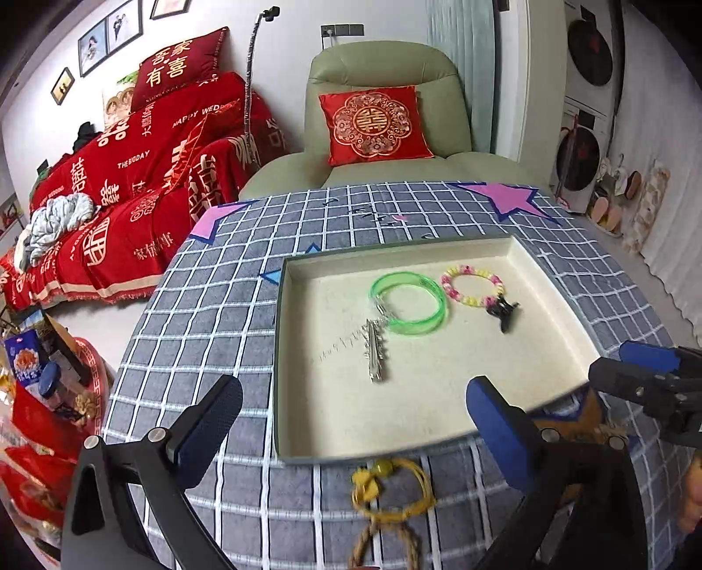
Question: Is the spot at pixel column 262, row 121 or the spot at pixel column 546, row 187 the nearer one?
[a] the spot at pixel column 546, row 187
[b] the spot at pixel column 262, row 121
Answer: a

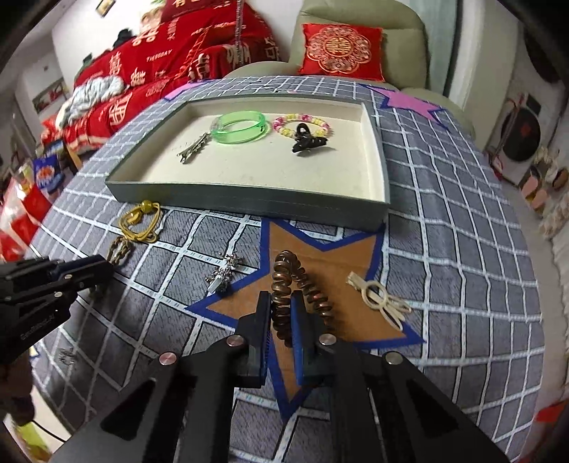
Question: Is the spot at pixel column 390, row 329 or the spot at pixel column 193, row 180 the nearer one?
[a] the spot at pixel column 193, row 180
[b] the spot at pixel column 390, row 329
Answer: b

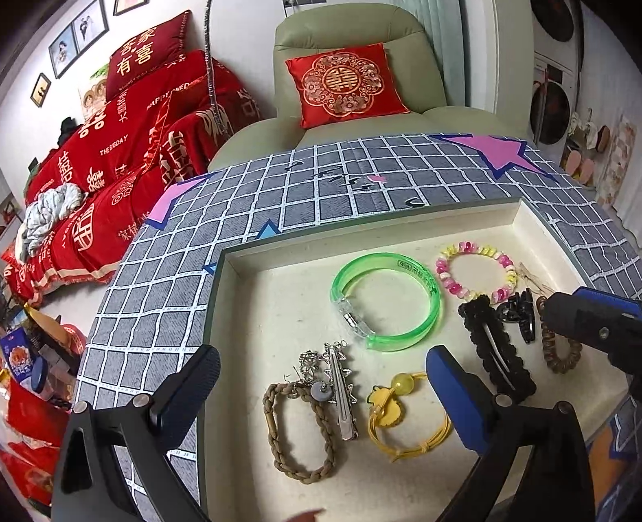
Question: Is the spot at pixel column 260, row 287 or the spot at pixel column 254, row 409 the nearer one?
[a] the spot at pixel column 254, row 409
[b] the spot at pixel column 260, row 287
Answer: a

